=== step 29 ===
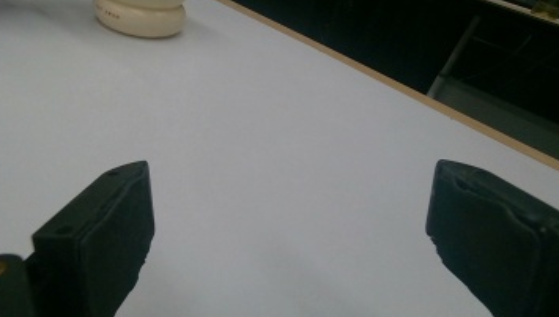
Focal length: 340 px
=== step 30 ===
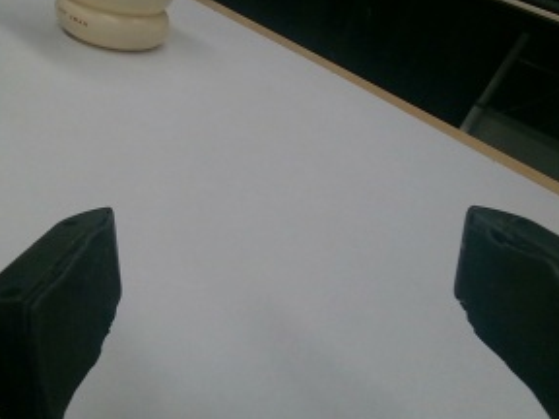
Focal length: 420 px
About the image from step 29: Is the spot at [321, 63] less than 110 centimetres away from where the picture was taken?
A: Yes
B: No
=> A
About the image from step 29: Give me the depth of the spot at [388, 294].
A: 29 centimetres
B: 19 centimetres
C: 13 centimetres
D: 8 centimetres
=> B
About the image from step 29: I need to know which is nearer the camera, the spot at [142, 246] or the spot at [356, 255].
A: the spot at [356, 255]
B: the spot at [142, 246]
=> B
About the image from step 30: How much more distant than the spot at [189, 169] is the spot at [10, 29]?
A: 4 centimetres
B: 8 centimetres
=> B
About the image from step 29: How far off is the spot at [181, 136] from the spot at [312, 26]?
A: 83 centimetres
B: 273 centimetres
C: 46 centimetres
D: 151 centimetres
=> D
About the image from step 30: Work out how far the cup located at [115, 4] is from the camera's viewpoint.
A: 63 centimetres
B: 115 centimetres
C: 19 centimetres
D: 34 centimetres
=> D
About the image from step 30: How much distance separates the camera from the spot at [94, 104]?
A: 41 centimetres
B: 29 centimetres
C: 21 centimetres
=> B
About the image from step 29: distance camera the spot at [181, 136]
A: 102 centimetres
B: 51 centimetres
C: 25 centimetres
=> C
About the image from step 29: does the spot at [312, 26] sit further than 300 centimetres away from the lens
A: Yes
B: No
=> B
